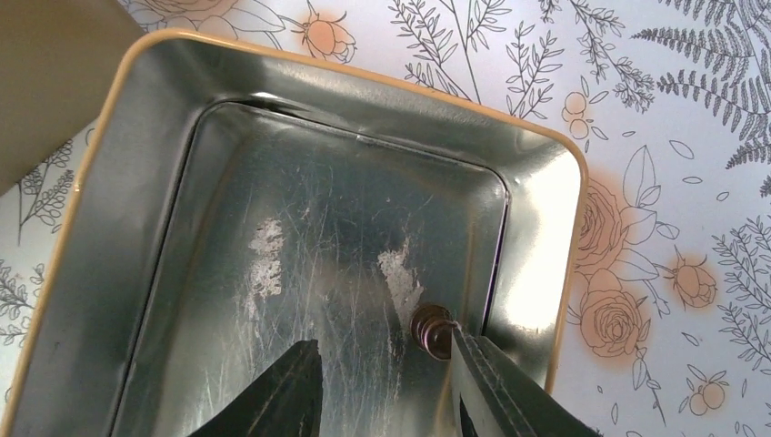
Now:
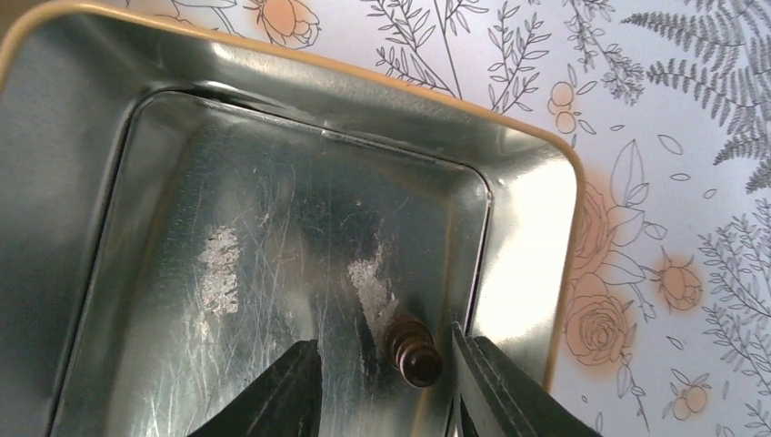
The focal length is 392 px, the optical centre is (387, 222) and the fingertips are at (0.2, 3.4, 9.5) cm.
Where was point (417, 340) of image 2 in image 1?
[439, 318]
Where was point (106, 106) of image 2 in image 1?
[181, 113]
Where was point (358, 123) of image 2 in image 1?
[389, 128]
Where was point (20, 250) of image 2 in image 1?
[113, 231]
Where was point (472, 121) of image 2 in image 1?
[488, 123]
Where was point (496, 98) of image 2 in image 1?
[513, 107]
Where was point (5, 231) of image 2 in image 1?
[105, 212]
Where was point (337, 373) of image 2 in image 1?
[367, 352]
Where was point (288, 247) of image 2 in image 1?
[326, 237]
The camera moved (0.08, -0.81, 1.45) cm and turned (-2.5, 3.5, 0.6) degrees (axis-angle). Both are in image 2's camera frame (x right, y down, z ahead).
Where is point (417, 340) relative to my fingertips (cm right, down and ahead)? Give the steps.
Match in image 1: (439, 318)
Lens distortion: small
Without the rotation = (439, 318) rotated by (2.5, -3.5, -0.6) degrees = (415, 299)
Parallax in y = 299 - 340 = -41 px
Pixels from centre = 299 - 222 = 77 px
Depth = (focal length * move down - pixels from centre * move ahead) / parallax = (392 * (-0.81) - 77 * 1.45) / (-41) = (-317.52 - 111.65) / (-41) = -429.17 / (-41) = 10.5 cm
Right of the camera = (x - centre x) * depth / focal length = (417 - 387) * 10.5 / 392 = 0.8 cm
Down from the camera = (y - centre y) * depth / focal length = (340 - 222) * 10.5 / 392 = 3.2 cm
From the fingertips = (right, down, depth) - fingertips = (0.8, 3.2, 10.5) - (0.2, 3.4, 9.5) = (0.6, -0.2, 1.0) cm
Between the fingers? maybe
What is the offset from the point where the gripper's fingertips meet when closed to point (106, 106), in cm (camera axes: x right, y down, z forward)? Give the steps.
Match in image 1: (181, 113)
Lens distortion: small
Without the rotation = (181, 113) rotated by (2.5, -3.5, -0.6) degrees = (145, 92)
Parallax in x = 145 - 106 = 39 px
Pixels from centre = 145 - 387 = -242 px
Depth = (focal length * move right - pixels from centre * move ahead) / parallax = (392 * 0.08 - (-242) * 1.45) / 39 = (31.36 - (-350.9)) / 39 = 382.26 / 39 = 9.8 cm
Right of the camera = (x - centre x) * depth / focal length = (106 - 387) * 9.8 / 392 = -7.0 cm
Down from the camera = (y - centre y) * depth / focal length = (106 - 222) * 9.8 / 392 = -2.9 cm
From the fingertips = (right, down, depth) - fingertips = (-7.0, -2.9, 9.8) - (0.2, 3.4, 9.5) = (-7.2, -6.3, 0.3) cm
Between the fingers? no
